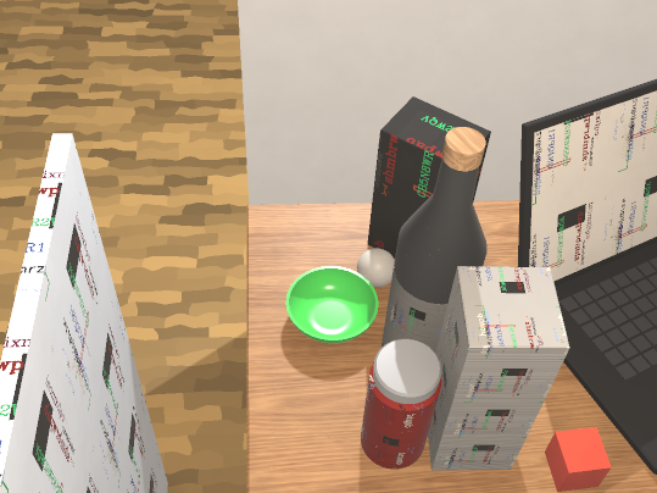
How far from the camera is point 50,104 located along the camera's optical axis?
2209mm

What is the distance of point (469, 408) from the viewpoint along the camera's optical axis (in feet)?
2.117

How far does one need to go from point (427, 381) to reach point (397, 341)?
0.044m

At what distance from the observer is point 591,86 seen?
1283mm

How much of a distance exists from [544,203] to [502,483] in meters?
0.279

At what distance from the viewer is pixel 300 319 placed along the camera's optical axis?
2.728 feet

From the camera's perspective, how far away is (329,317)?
0.839 m

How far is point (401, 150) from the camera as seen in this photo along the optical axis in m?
0.783

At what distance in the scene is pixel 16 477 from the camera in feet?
2.125

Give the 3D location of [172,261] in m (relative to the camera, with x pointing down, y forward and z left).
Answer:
(0.036, 1.870, 0.358)

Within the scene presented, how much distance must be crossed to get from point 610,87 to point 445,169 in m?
0.813

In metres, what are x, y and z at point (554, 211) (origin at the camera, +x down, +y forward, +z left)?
(-0.036, 0.809, -0.233)

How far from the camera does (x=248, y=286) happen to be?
86.8 cm
